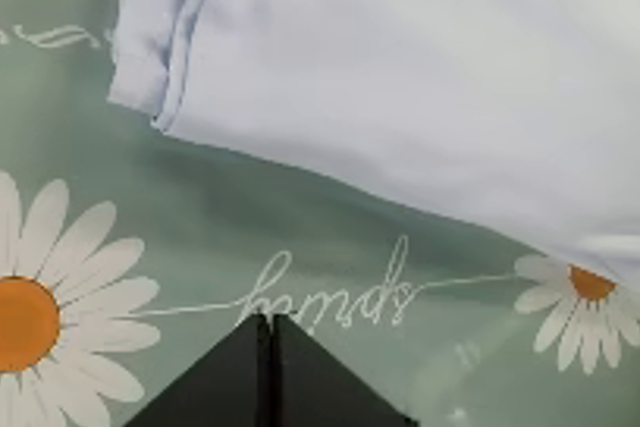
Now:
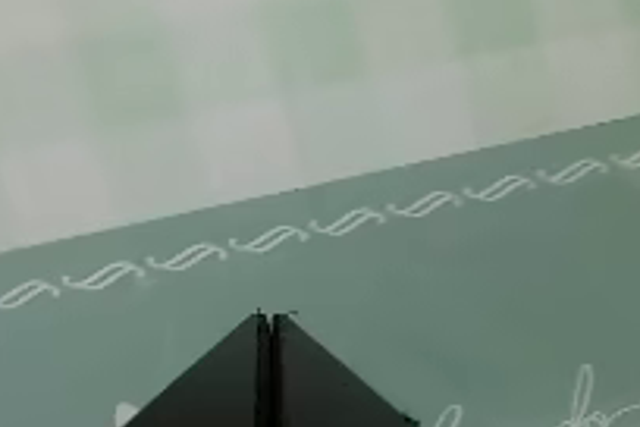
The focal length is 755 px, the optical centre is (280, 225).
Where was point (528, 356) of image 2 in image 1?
[356, 215]
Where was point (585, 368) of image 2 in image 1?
[403, 238]
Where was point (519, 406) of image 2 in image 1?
[341, 262]
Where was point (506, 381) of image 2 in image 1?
[333, 235]
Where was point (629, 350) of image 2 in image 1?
[439, 230]
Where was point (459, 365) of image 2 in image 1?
[294, 210]
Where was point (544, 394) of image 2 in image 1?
[364, 255]
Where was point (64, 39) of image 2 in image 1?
out of view
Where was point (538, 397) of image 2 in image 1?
[358, 257]
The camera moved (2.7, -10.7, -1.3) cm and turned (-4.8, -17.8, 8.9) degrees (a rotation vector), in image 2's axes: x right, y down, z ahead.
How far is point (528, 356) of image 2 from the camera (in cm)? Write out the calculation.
Match in image 1: (356, 215)
Lens distortion: small
Corrected for the turn = (356, 215) rotated by (4.8, 17.8, -8.9) degrees = (601, 116)
Disparity in y = 116 − 356 = -240 px
Pixels from centre = 116 − 225 = -109 px
Depth = (focal length × move down − pixels from centre × move ahead) ÷ disparity = (755 × (-10.7) − (-109) × (-1.3)) ÷ (-240) = (-8078.5 − 141.7) ÷ (-240) = -8220.2 ÷ (-240) = 34.3 cm
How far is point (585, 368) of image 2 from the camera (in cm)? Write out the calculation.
Match in image 1: (403, 238)
Lens distortion: small
Corrected for the turn = (403, 238) rotated by (4.8, 17.8, -8.9) degrees = (661, 131)
Disparity in y = 131 − 368 = -237 px
Pixels from centre = 131 − 225 = -94 px
Depth = (focal length × move down − pixels from centre × move ahead) ÷ disparity = (755 × (-10.7) − (-94) × (-1.3)) ÷ (-237) = (-8078.5 − 122.2) ÷ (-237) = -8200.7 ÷ (-237) = 34.6 cm
